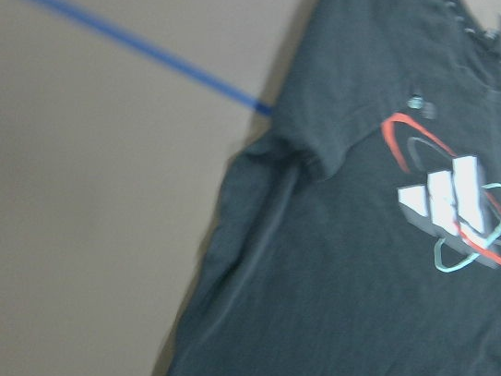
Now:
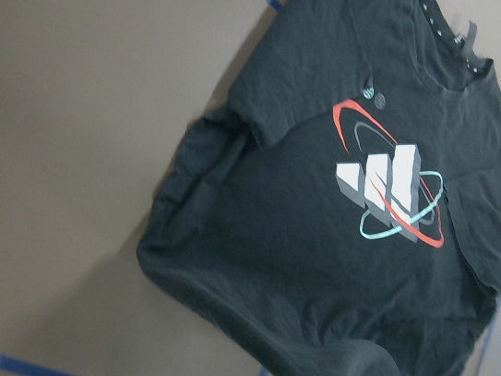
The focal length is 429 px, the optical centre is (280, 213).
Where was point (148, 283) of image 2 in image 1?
out of view
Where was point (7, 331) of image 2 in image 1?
out of view
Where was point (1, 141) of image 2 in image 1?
out of view
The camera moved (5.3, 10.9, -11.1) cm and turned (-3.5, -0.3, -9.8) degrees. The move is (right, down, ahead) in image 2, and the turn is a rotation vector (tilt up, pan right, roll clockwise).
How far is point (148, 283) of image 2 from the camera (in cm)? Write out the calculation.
In image 1: out of view, so can't triangulate
Depth by eye ≈ 38.3 cm
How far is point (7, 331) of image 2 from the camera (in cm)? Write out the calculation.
In image 1: out of view, so can't triangulate
Depth by eye ≈ 32.3 cm
